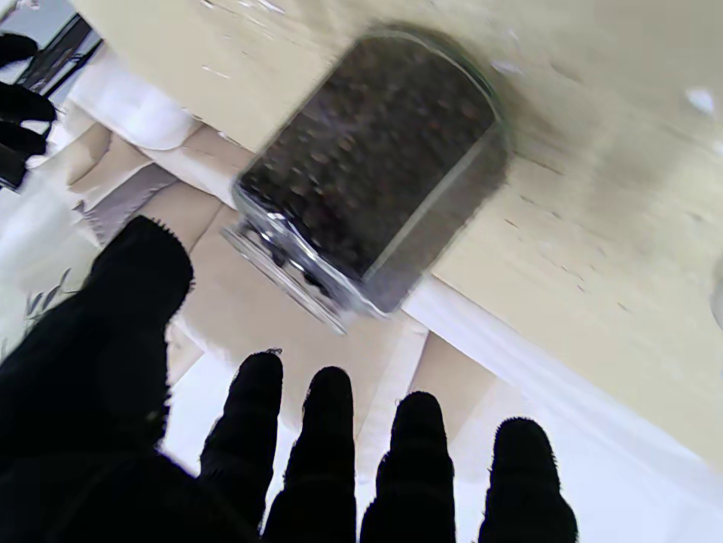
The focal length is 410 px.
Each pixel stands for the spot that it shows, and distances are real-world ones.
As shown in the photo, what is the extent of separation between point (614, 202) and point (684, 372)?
184 millimetres

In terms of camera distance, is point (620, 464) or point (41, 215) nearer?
point (620, 464)

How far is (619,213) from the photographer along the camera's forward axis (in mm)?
231

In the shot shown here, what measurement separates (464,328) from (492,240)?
0.197 meters

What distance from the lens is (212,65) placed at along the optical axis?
19.33 inches

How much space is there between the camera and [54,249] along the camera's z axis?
78.4 centimetres

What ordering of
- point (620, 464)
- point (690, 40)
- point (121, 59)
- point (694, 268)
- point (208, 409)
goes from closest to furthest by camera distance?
point (690, 40), point (694, 268), point (620, 464), point (208, 409), point (121, 59)

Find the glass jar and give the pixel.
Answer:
(370, 170)

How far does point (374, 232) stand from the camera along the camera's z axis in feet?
0.622

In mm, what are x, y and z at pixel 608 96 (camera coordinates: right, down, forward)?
(98, -70, 178)

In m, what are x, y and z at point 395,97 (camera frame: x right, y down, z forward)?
(0.015, -0.080, 0.194)

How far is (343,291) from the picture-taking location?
0.196 m

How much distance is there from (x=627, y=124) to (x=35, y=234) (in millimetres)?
1039

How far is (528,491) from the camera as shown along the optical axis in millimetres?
102

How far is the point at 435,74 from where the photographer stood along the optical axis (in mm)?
197

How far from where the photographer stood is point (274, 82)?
39.8 centimetres

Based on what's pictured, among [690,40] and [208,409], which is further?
[208,409]

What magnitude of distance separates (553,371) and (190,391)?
463mm
